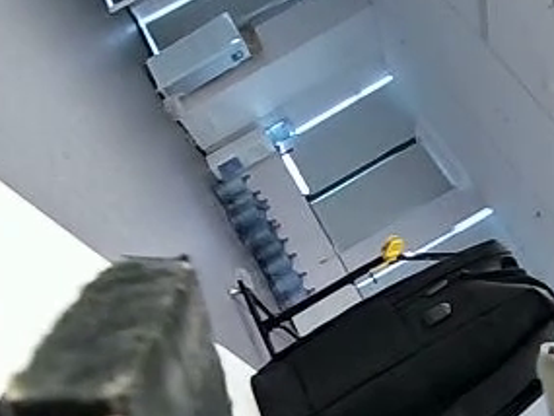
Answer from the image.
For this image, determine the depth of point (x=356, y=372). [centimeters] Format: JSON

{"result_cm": 72.3}

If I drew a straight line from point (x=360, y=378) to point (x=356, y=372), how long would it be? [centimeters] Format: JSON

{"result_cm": 1.1}

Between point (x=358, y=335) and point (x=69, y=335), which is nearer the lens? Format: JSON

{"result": "point (x=69, y=335)"}

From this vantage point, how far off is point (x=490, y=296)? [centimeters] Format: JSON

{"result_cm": 70.4}

